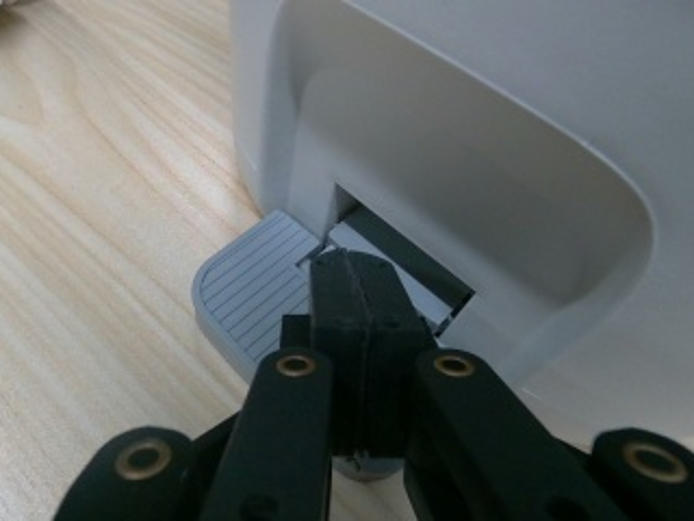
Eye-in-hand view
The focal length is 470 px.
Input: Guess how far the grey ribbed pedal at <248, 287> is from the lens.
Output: 11.2 cm
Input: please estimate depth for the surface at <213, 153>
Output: 15.3 cm
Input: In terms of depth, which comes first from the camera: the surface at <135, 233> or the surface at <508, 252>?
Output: the surface at <508, 252>
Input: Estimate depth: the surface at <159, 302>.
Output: 11.7 cm
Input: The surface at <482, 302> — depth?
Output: 10.1 cm
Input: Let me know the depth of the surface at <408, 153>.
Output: 8.7 cm
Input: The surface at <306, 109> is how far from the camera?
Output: 9.9 cm
